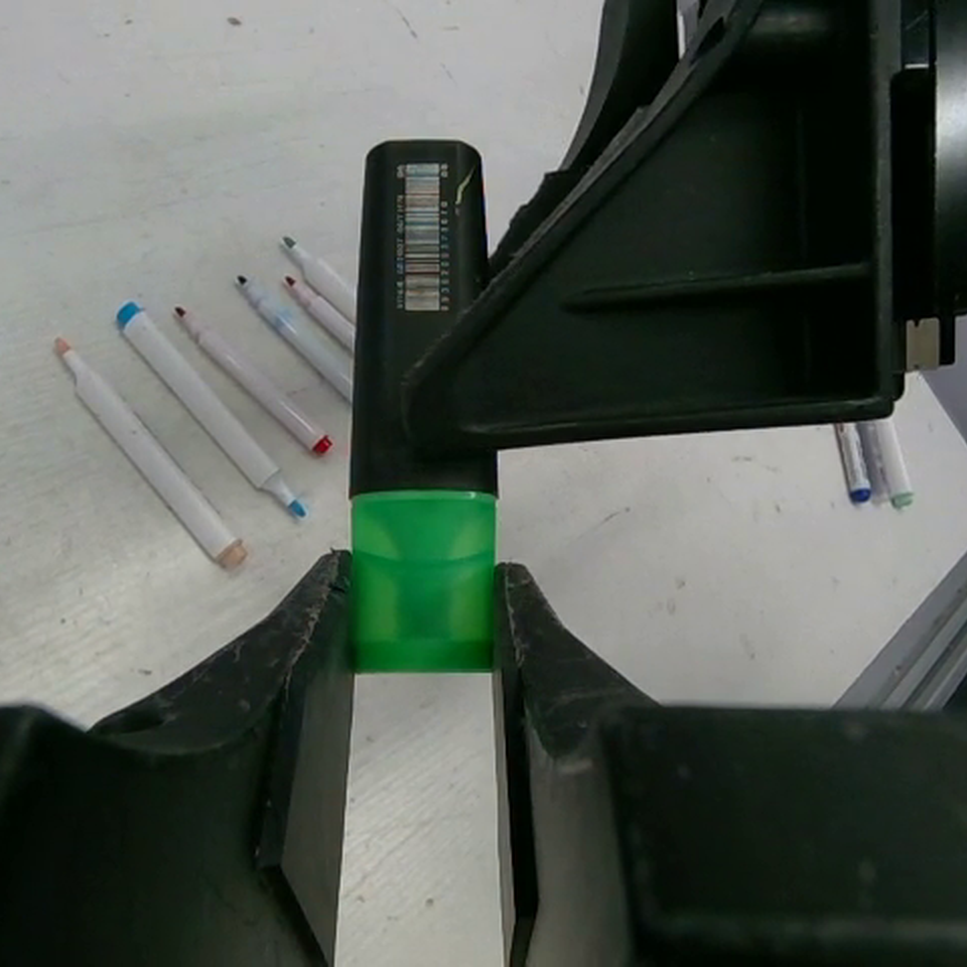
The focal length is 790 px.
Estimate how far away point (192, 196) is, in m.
0.36
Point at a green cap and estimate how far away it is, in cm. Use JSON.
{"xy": [422, 542], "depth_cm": 13.9}
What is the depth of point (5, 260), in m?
0.32
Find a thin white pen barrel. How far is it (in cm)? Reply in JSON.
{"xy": [234, 363], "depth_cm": 34.0}
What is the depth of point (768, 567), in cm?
45.4
